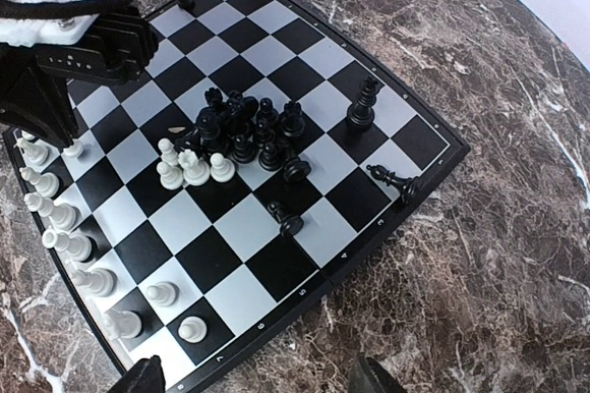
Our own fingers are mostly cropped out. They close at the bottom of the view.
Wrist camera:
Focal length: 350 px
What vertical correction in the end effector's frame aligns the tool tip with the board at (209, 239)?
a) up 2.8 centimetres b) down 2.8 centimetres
b)
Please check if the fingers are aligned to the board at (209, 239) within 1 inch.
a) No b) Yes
a)
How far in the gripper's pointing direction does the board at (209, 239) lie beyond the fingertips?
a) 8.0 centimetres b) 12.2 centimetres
b)
